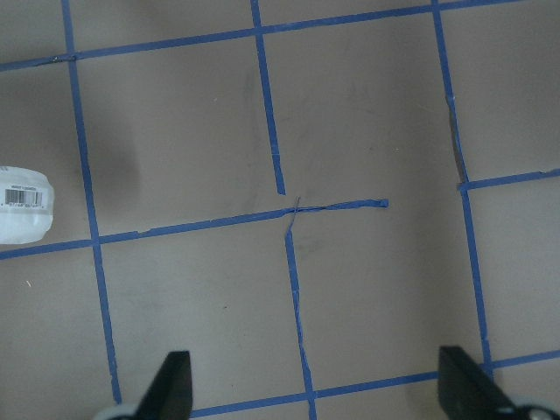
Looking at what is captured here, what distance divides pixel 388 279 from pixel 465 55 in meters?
0.313

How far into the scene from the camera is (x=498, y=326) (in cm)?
53.6

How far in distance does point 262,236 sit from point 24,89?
14.14 inches

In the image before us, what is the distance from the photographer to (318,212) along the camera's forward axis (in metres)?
0.529

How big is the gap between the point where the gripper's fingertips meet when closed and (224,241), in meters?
0.375

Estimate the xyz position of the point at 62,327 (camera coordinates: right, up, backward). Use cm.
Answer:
(-27.9, -14.9, -51.7)

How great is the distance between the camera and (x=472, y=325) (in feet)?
1.753

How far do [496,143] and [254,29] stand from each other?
35.2cm

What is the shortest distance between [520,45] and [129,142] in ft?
1.740

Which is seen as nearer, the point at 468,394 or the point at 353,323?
the point at 468,394

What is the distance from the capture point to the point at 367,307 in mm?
530

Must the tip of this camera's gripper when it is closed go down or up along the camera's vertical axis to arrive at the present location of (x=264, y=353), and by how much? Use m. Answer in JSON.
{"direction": "down", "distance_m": 0.125}

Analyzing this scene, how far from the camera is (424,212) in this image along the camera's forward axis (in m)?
0.533

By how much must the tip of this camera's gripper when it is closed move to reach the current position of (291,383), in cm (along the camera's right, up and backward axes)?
(0.2, -16.6, -36.6)

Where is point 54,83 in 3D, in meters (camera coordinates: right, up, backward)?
(-0.290, 0.164, -0.519)

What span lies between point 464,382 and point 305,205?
0.410 meters

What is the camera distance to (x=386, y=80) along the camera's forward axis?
0.533 meters

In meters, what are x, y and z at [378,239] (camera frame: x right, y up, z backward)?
(0.127, -0.036, -0.531)

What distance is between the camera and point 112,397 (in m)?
0.519

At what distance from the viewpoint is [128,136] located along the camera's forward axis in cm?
52.2

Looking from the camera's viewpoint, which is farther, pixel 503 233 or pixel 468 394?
pixel 503 233

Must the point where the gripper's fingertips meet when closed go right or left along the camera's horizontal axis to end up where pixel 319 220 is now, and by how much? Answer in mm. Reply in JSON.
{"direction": "right", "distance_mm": 38}

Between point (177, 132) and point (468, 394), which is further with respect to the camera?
point (177, 132)

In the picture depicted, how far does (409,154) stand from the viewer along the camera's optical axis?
533mm

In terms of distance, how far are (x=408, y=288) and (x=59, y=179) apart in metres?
0.472
